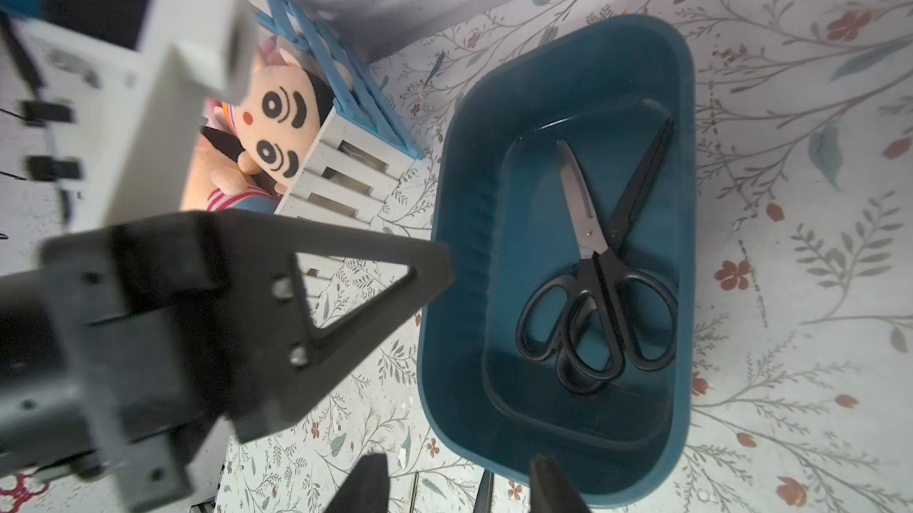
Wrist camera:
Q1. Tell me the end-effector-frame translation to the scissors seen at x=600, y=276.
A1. 0.095 m to the right; 0.026 m down; 0.156 m forward

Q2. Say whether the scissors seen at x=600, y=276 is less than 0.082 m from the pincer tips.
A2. no

